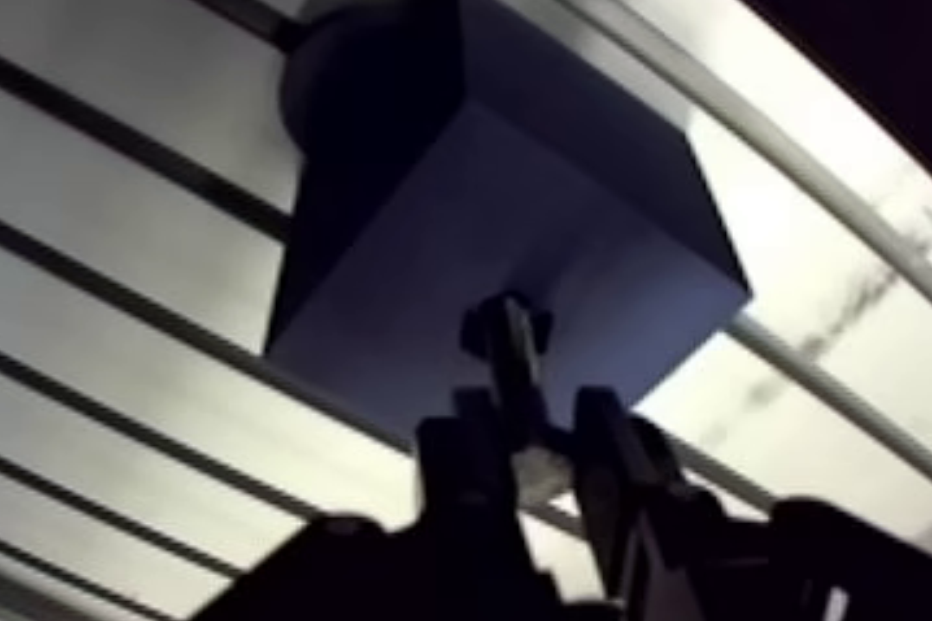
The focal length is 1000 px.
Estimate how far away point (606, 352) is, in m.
0.205
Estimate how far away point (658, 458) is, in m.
0.152
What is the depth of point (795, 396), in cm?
30.1
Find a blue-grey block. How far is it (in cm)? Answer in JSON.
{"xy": [499, 183], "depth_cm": 18.2}
